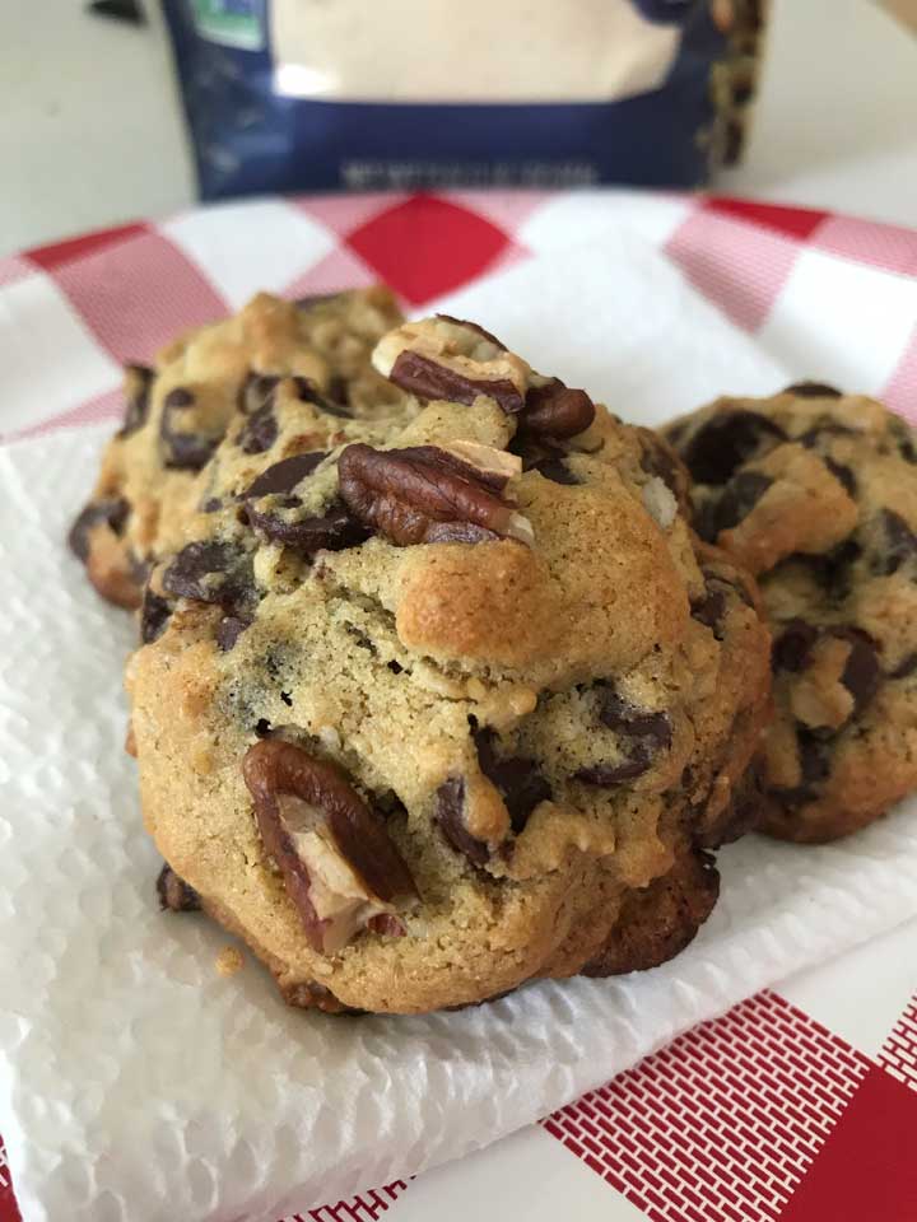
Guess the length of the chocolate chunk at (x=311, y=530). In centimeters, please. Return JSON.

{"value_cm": 1.2}

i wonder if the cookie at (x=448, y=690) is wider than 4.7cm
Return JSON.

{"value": true}

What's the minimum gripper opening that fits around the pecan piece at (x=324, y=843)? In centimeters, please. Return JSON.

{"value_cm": 1.1}

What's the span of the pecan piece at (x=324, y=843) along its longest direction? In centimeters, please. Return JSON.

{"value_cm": 2.2}

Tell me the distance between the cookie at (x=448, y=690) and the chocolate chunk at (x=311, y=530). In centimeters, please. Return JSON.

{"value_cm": 2.4}

